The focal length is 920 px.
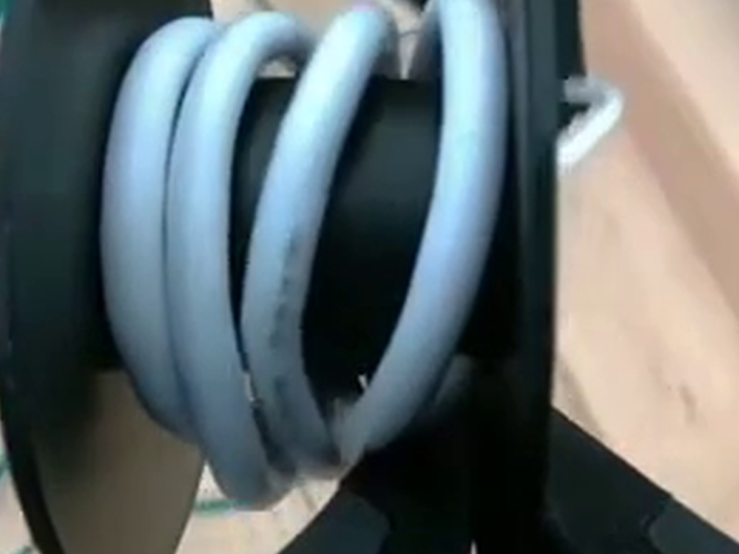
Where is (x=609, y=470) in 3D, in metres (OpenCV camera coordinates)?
(0.021, 0.017, 0.079)

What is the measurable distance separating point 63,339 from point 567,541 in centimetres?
4.6

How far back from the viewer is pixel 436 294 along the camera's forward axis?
7.7 cm

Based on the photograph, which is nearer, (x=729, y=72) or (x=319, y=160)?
(x=319, y=160)

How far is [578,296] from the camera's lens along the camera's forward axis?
284 millimetres

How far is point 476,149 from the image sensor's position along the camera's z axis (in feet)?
0.251

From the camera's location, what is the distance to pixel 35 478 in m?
0.077

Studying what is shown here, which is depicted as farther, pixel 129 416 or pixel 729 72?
pixel 729 72

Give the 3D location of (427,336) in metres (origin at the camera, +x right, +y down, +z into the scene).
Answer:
(0.005, 0.005, 0.078)

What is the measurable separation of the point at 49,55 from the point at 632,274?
23.7 cm

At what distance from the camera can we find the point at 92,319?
0.087 m

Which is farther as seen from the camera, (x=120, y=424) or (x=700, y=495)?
(x=700, y=495)

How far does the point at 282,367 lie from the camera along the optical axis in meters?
0.084

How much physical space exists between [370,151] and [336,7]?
241 mm

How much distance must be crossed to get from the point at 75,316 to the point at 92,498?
1.7cm

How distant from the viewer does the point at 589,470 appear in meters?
0.079

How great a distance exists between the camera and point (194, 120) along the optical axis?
0.084 meters

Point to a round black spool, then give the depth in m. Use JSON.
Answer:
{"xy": [379, 208], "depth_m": 0.084}
